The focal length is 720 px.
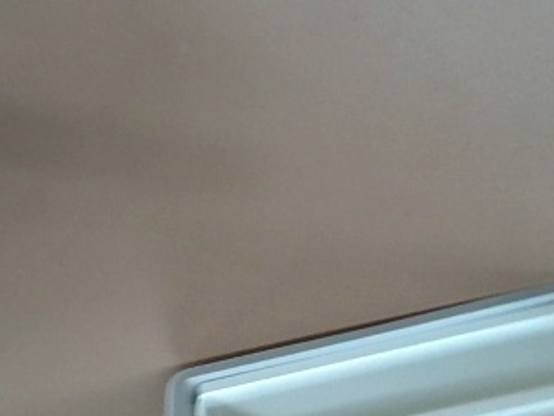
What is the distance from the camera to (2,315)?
0.46 metres

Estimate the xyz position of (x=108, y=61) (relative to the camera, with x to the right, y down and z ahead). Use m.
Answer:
(-0.095, -0.082, 0.392)

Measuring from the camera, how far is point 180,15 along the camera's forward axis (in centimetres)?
38.5

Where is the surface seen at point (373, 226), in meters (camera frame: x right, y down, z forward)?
(0.058, 0.011, 0.456)

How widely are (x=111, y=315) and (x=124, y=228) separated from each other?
0.07 meters

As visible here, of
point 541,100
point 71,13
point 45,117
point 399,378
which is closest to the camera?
point 71,13

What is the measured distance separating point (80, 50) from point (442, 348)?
284 millimetres

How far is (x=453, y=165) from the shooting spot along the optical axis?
0.44 m

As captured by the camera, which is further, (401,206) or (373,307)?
(373,307)

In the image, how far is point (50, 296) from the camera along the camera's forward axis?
18.00 inches

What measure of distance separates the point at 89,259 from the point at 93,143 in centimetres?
8.0

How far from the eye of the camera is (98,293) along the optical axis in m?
0.46

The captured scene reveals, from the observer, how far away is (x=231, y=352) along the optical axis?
0.49m

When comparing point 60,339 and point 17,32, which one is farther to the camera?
point 60,339

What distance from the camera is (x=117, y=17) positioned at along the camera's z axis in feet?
1.25

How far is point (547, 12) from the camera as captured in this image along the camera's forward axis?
0.41m

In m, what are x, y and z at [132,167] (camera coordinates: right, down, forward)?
(-0.087, -0.024, 0.422)

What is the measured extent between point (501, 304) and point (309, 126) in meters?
0.17

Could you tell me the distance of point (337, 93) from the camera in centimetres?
41.5

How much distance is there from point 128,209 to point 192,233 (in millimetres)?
43

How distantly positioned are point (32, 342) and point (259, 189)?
189 mm

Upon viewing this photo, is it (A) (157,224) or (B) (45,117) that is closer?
(B) (45,117)

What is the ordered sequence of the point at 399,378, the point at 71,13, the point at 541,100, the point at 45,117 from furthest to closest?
the point at 399,378
the point at 541,100
the point at 45,117
the point at 71,13
